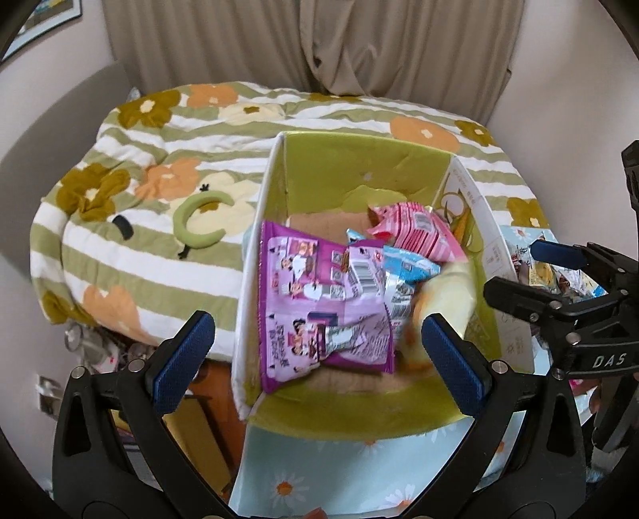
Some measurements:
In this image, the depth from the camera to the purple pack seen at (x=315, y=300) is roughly 17.9 cm.
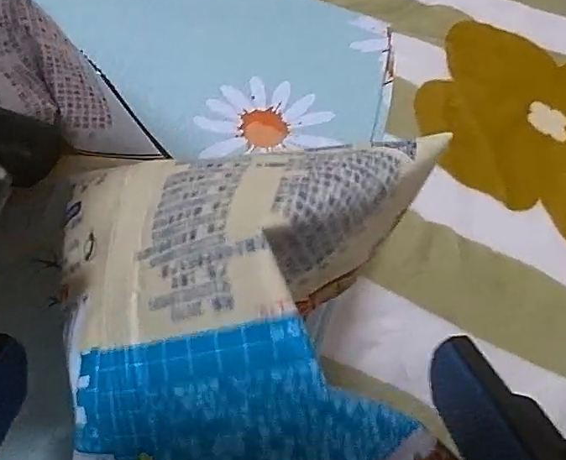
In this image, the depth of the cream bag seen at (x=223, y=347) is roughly 8.0 cm.
